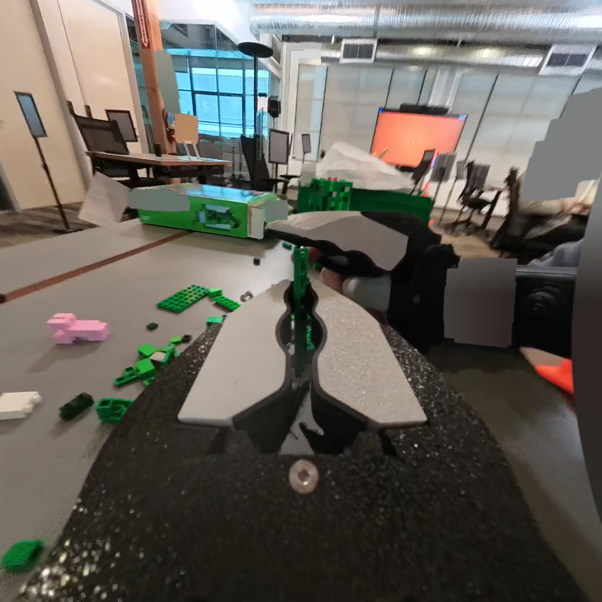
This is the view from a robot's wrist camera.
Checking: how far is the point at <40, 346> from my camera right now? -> Estimated at 230 millimetres.
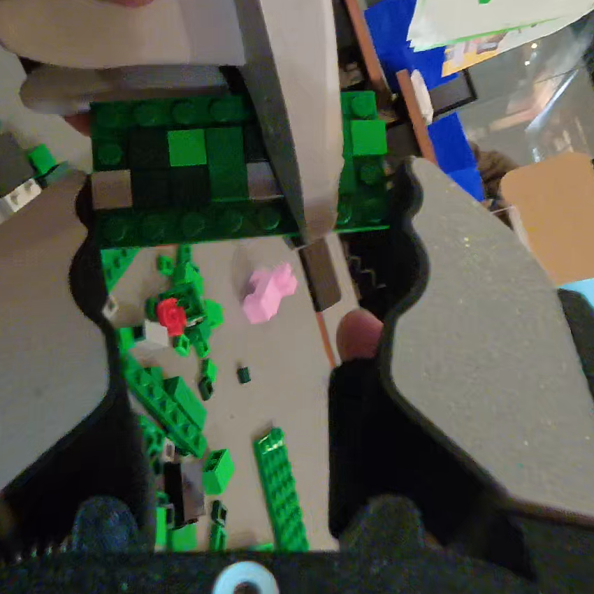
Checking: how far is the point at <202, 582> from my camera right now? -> Estimated at 55 millimetres.
